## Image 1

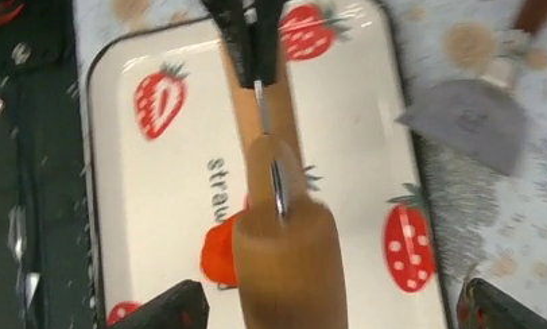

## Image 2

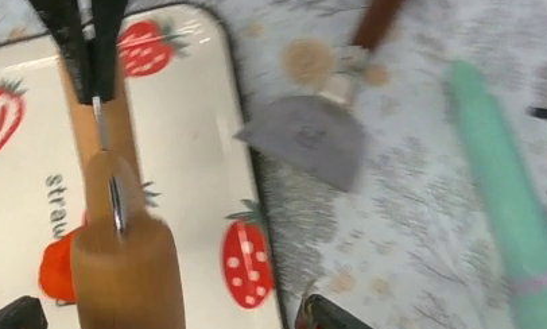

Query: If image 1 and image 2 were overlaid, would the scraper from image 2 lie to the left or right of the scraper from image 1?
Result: left
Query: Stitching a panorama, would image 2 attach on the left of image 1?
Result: no
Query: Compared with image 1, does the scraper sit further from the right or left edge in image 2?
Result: right
